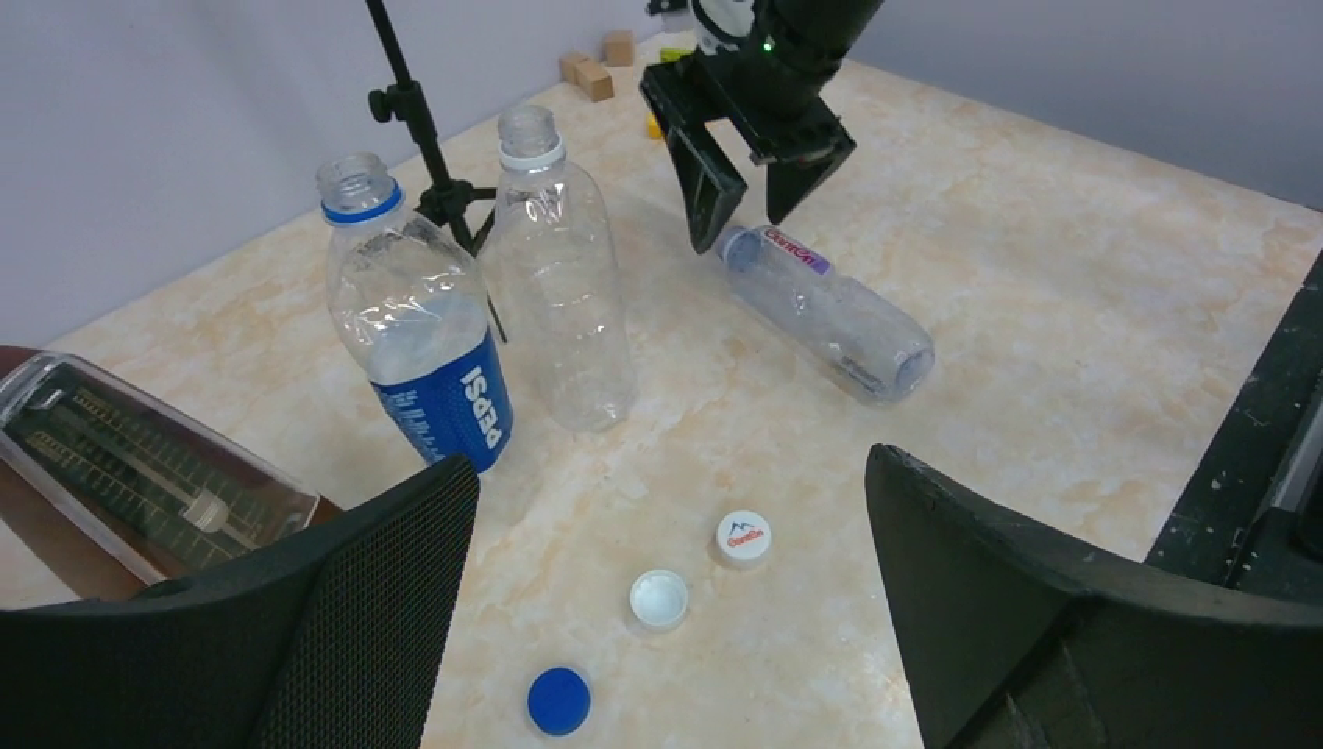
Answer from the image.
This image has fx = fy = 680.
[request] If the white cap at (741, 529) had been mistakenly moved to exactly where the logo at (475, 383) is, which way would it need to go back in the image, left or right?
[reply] right
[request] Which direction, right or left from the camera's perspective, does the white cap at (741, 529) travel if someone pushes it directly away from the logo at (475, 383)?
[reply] right
